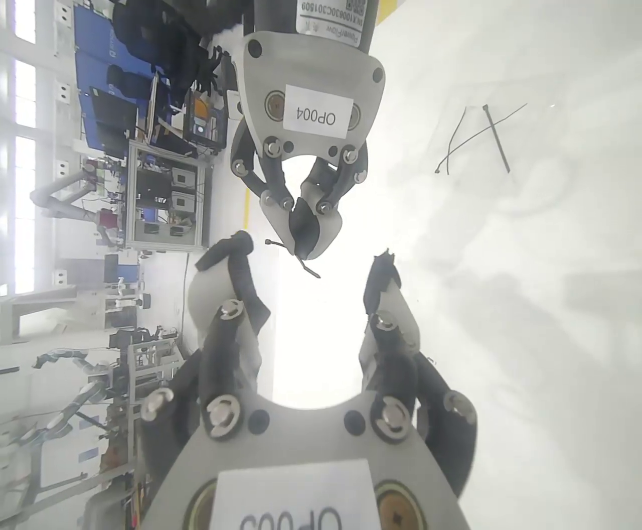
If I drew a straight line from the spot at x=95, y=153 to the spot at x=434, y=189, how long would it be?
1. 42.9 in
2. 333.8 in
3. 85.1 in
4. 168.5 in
4
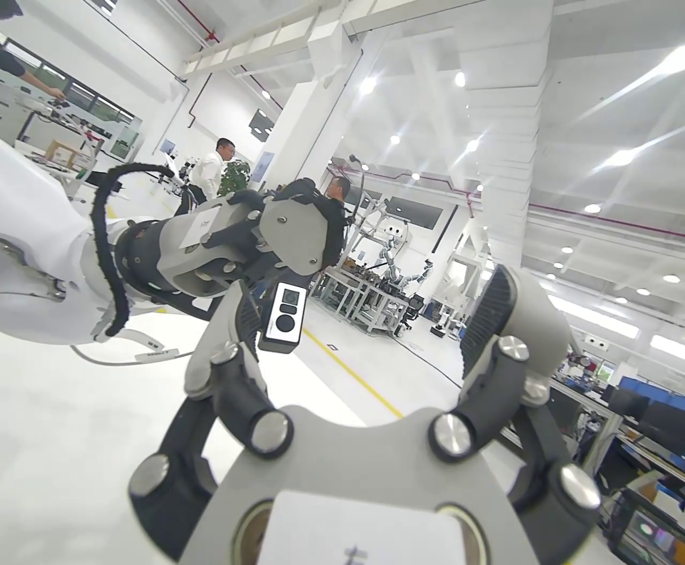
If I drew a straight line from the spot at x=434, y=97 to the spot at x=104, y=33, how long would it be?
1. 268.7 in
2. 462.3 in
1
